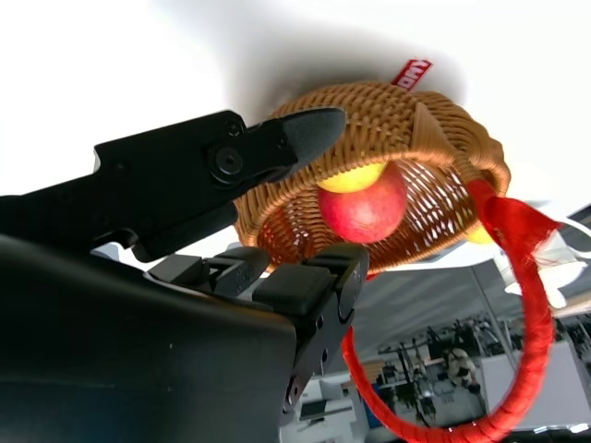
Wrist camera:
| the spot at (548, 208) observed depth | 0.557 metres. |
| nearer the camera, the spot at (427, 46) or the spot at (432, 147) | The spot at (432, 147). |
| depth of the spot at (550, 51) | 0.273 metres. |
